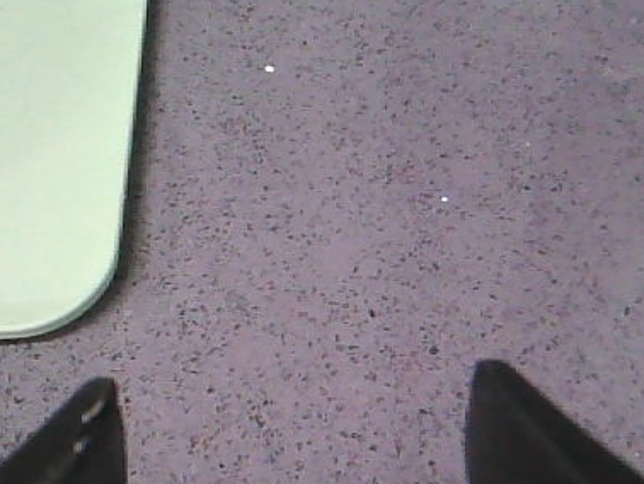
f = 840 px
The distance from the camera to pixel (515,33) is 41 cm.
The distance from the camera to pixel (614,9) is 42 cm.
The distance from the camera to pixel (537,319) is 32 cm.
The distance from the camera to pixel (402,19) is 42 cm.
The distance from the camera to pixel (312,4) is 43 cm.
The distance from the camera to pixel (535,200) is 35 cm.
